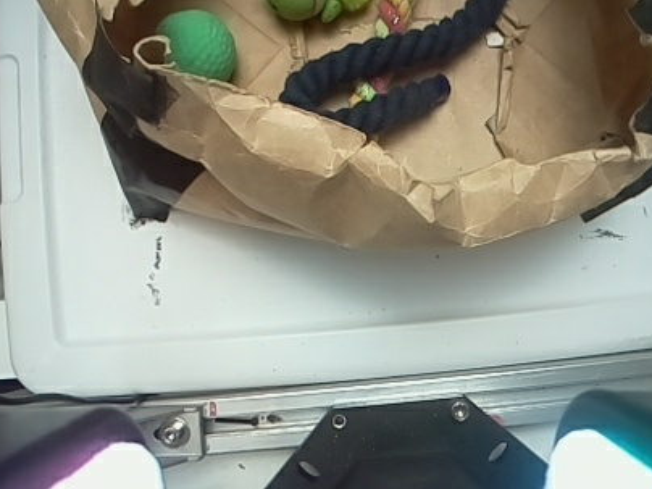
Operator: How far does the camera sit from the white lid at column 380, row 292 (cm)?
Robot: 27.4
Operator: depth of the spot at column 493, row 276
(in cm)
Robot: 27.2
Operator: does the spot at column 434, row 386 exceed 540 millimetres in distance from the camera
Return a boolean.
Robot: false
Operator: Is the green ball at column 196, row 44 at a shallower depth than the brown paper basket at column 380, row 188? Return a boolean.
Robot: false
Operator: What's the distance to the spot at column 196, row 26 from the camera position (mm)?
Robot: 258
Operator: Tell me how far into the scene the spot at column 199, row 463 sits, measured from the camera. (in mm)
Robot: 273
